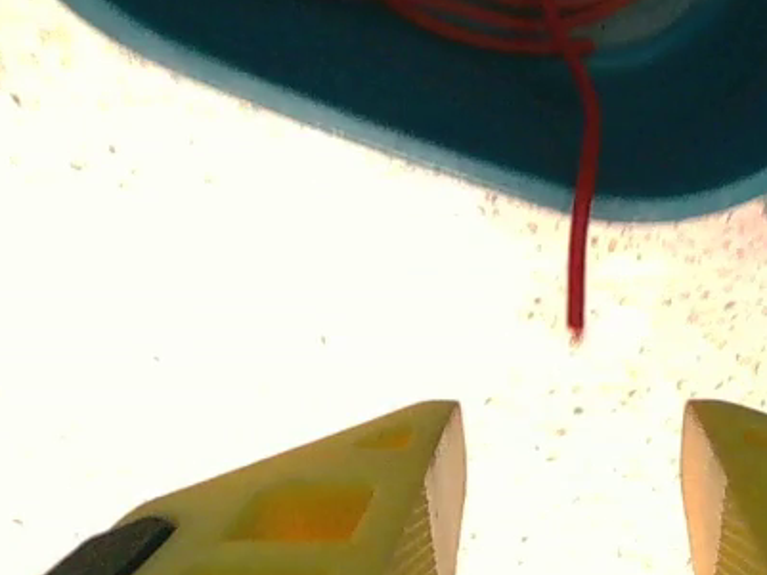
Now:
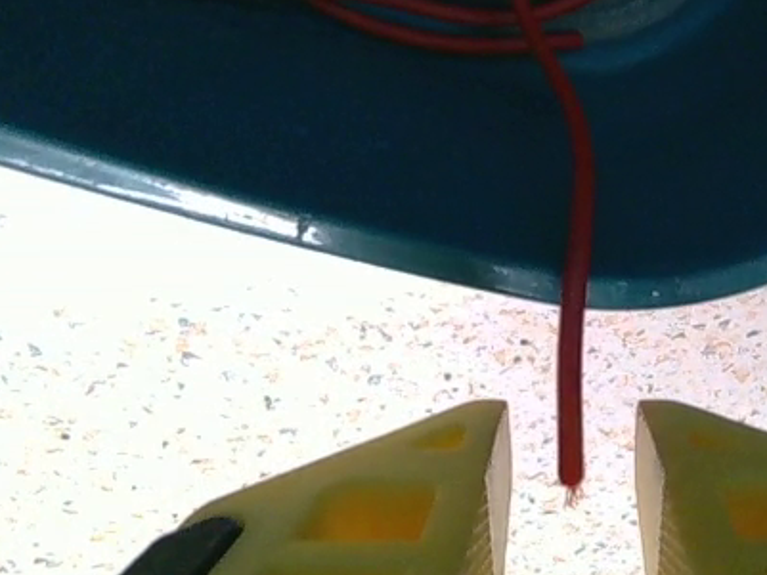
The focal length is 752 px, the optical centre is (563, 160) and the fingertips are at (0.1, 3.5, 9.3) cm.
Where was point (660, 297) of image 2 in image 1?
[644, 211]
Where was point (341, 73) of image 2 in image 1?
[413, 56]
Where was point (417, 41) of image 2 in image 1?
[470, 38]
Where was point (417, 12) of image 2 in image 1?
[471, 18]
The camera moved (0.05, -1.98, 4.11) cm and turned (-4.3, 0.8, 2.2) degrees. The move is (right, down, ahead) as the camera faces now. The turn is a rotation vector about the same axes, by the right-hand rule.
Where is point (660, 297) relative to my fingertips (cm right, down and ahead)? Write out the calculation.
Match in image 1: (644, 211)
Lens distortion: small
Corrected for the turn = (644, 211) rotated by (4.3, -0.8, -2.2) degrees = (634, 152)
Disparity in y = 152 − 297 = -145 px
Pixels from centre = 152 − 160 = -8 px
Depth = (focal length × move down − pixels from centre × move ahead) / disparity = (752 × (-1.98) − (-8) × 4.11) / (-145) = (-1488.96 − (-32.88)) / (-145) = -1456.08 / (-145) = 10.0 cm
Right of the camera = (x − centre x) × depth / focal length = (660 − 563) × 10.0 / 752 = 1.3 cm
Down from the camera = (y − centre y) × depth / focal length = (297 − 160) × 10.0 / 752 = 1.8 cm
From the fingertips = (right, down, depth) − fingertips = (1.3, 1.8, 10.0) − (0.1, 3.5, 9.3) = (1.2, -1.7, 0.7) cm
Between the fingers? maybe
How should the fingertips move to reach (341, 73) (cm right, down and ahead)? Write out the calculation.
Match in image 1: (413, 56)
Lens distortion: small
Corrected for the turn = (413, 56) rotated by (4.3, -0.8, -2.2) degrees = (395, 4)
Disparity in y = 4 − 73 = -69 px
Pixels from centre = 4 − 160 = -156 px
Depth = (focal length × move down − pixels from centre × move ahead) / disparity = (752 × (-1.98) − (-156) × 4.11) / (-69) = (-1488.96 − (-641.16)) / (-69) = -847.8 / (-69) = 12.3 cm
Right of the camera = (x − centre x) × depth / focal length = (341 − 563) × 12.3 / 752 = -3.6 cm
Down from the camera = (y − centre y) × depth / focal length = (73 − 160) × 12.3 / 752 = -1.4 cm
From the fingertips = (right, down, depth) − fingertips = (-3.6, -1.4, 12.3) − (0.1, 3.5, 9.3) = (-3.7, -4.9, 3.0) cm
Between the fingers? no
